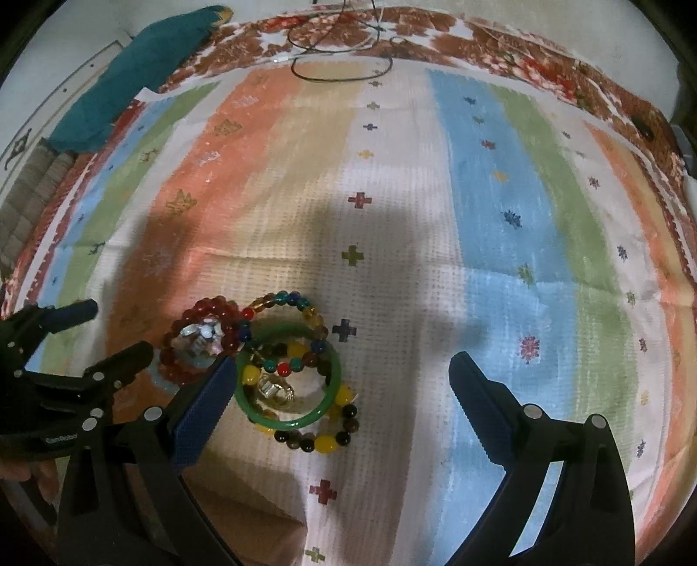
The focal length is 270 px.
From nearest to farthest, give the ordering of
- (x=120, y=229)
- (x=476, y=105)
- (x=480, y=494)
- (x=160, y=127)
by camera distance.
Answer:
(x=480, y=494)
(x=120, y=229)
(x=476, y=105)
(x=160, y=127)

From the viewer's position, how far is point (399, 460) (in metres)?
0.14

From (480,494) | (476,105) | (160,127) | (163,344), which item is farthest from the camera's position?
(160,127)

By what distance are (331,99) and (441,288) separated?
287 mm

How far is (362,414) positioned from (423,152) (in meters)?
0.25

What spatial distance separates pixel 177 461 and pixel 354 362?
5.12 inches

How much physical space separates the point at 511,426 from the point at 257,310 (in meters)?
0.17

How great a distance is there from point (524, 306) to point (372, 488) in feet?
0.56

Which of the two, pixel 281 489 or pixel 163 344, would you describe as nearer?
pixel 281 489

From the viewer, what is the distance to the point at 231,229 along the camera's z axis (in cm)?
22.0

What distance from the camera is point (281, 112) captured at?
28.9 centimetres

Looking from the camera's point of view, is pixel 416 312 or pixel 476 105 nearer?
pixel 416 312

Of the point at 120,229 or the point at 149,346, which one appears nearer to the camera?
the point at 149,346

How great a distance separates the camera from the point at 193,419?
0.07m

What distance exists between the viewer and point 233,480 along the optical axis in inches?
5.52

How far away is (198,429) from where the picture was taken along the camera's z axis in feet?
0.23

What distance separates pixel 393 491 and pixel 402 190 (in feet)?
0.77

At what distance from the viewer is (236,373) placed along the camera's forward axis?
0.349 feet

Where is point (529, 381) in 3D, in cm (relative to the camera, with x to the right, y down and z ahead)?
(13.3, 7.0, 15.4)

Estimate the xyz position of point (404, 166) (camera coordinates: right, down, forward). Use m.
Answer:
(0.055, -0.113, 0.236)

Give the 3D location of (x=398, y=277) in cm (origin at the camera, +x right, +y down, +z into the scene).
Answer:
(3.6, -0.5, 19.1)

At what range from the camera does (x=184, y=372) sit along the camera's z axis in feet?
0.54

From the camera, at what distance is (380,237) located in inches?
8.11
